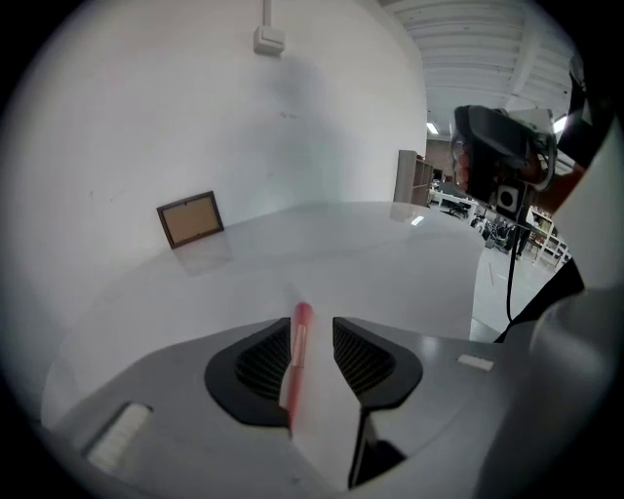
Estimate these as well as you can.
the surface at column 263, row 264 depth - 261 mm
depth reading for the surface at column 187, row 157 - 280 mm
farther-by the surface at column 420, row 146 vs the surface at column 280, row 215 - 703 mm
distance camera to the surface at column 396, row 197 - 1051 mm
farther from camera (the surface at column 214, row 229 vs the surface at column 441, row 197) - The surface at column 441, row 197
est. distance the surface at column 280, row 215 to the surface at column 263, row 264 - 255 mm
